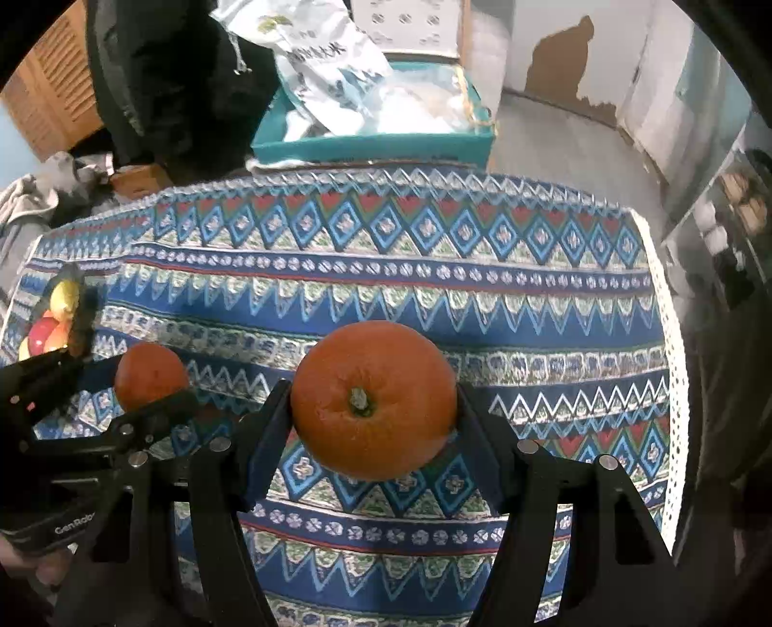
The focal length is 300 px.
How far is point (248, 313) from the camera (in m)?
0.240
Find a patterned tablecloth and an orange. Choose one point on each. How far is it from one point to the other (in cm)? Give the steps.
Patterned tablecloth: at (386, 285), depth ~ 24.3 cm
Orange: at (374, 401), depth ~ 8.9 cm
Offset in the image plane ~ 5.0 cm
Depth offset = 24.3 - 8.9 = 15.4 cm
Distance = sqrt(offset in the image plane**2 + depth offset**2) = sqrt(5.0**2 + 15.4**2) = 16.2 cm
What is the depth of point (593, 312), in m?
0.210
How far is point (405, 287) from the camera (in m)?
0.241
